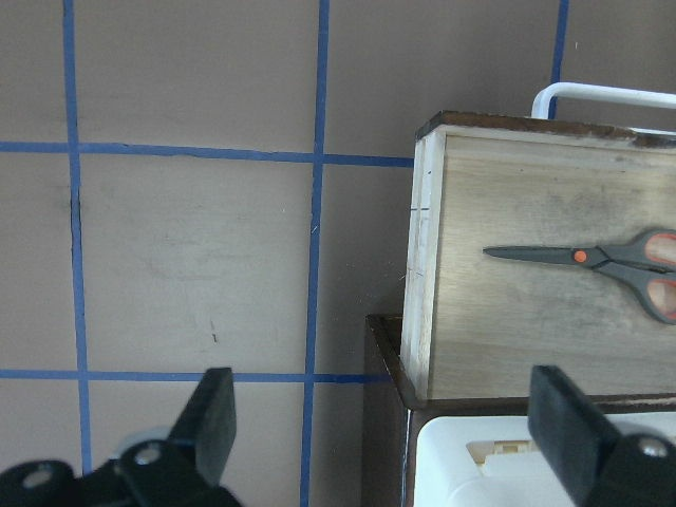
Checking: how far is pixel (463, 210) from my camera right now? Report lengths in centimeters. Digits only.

40.7

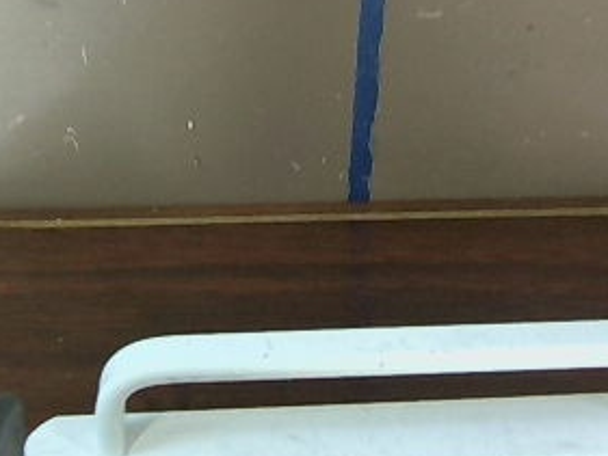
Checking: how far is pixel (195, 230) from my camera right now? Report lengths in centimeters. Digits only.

41.6

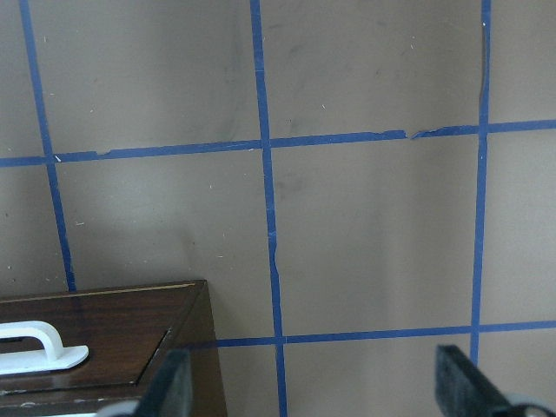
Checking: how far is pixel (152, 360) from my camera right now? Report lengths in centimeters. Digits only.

31.9

